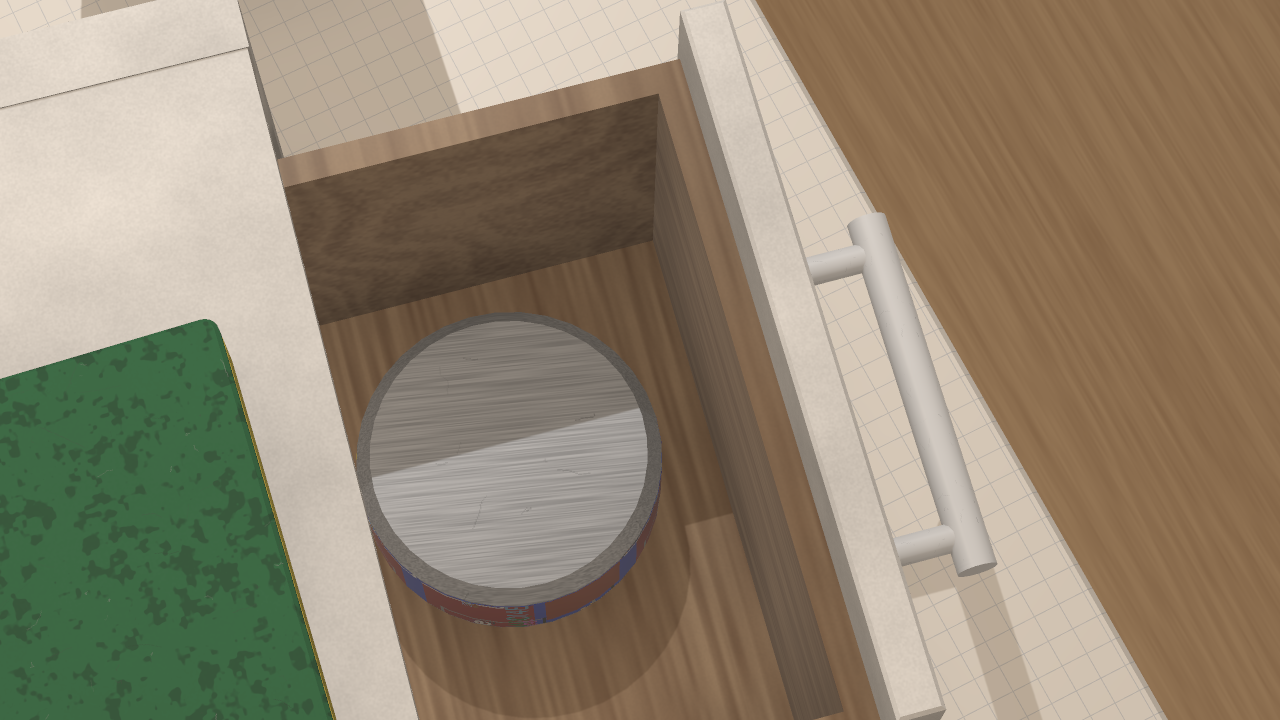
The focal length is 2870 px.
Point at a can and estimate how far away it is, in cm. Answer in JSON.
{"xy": [510, 469], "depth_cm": 79.3}
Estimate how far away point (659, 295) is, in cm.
84.6
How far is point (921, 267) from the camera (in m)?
1.772
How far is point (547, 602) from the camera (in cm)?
78.7
